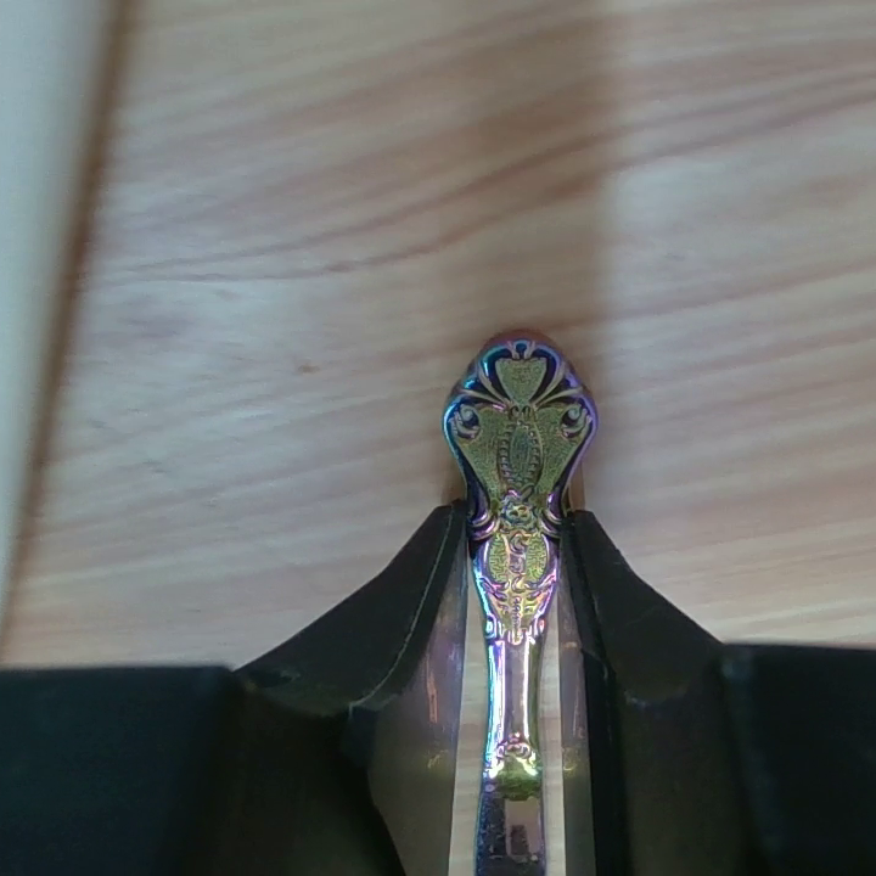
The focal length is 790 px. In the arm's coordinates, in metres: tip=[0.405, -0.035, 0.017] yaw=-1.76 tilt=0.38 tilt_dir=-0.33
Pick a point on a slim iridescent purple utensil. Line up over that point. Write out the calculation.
Slim iridescent purple utensil: at (520, 438)
Going straight down, the gripper lands at: (503, 517)
Gap right in the picture ≈ 0.002 m
Gap up in the picture ≈ 0.020 m
Picture right, in the arm's axes = (cos(yaw), sin(yaw)) = (cos(-1.76), sin(-1.76)) = (-0.188, -0.982)
Picture up, in the arm's axes = (-sin(yaw), cos(yaw)) = (0.982, -0.188)
Move = gap right × picture right + gap up × picture up = 0.002 × (-0.188, -0.982) + 0.020 × (0.982, -0.188) = (0.019, -0.006) m
New position = tip + move = (0.405, -0.035) + (0.019, -0.006) = (0.424, -0.041) m
Distance to move = √(0.019² + (-0.006)²) = 0.01992 m
Lined up already (within 0.02 m)? 0.01992 < 0.02, so yes
